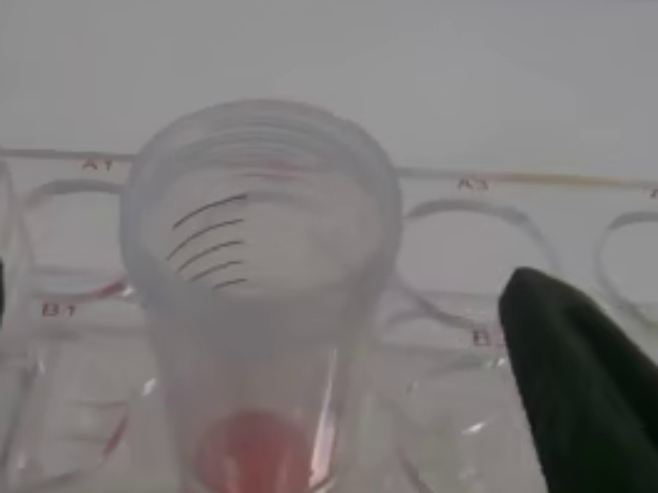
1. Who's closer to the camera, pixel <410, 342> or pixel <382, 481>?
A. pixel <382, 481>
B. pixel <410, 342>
A.
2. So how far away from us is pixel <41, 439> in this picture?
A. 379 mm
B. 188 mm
B.
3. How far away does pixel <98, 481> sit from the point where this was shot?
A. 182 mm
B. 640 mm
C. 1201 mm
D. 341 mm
A.
